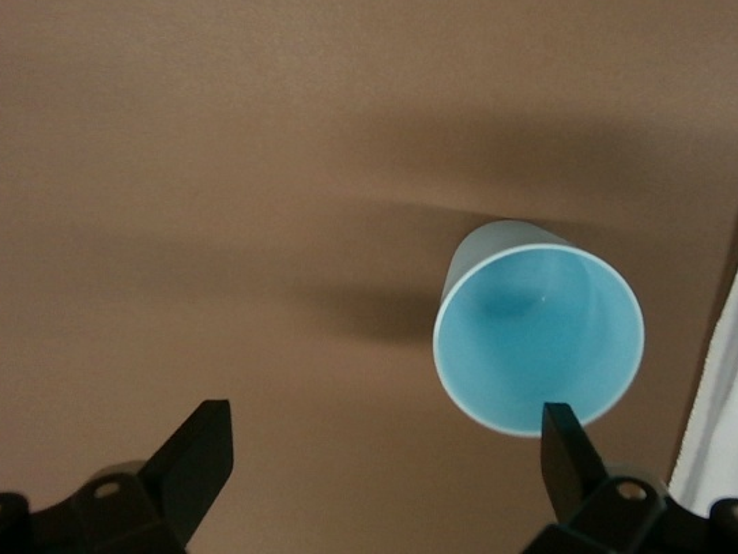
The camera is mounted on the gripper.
Need the vertical delta between the gripper's pointing axis and the cup at pixel column 538, row 326 in tool coordinates. Answer: Up 7 mm.
How far off is the cup at pixel column 538, row 326 from whoever took this picture? Answer: 264 mm.
Relative to the gripper, how far over to the left or right is the cup at pixel column 538, row 326? Answer: Right 70 mm.
